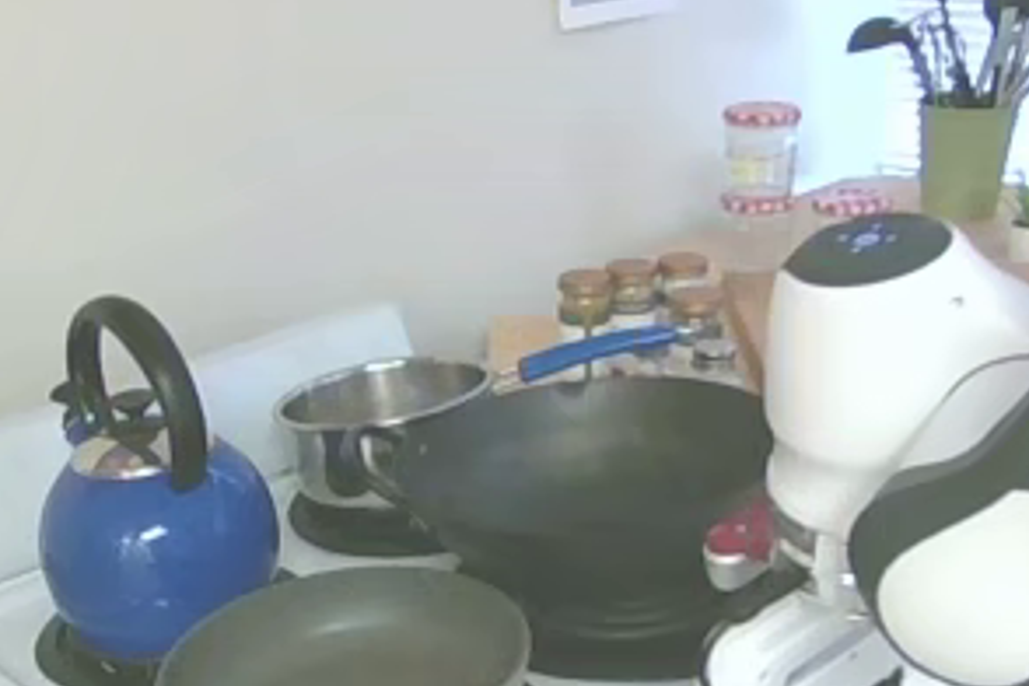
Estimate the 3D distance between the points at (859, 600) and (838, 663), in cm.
5.1
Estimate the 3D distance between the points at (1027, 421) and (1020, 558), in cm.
4.9
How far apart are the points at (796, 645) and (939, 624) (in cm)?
15.1
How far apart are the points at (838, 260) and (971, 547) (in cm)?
14.4
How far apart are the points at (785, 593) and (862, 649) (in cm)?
6.8
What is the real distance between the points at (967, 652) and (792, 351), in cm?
15.0
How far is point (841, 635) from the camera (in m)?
0.67
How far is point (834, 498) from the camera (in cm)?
61.5
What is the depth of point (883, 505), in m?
0.52
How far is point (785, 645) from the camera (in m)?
0.64
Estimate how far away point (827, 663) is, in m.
0.67
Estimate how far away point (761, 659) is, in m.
0.64
